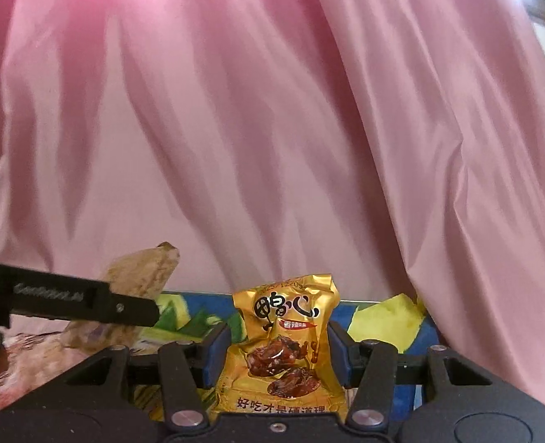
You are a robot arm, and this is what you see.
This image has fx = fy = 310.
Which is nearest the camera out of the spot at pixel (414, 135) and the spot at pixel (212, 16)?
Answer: That would be the spot at pixel (414, 135).
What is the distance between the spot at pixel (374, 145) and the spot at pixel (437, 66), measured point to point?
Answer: Roughly 130 mm in a straight line.
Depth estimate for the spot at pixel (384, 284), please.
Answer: I'd say 373 mm.
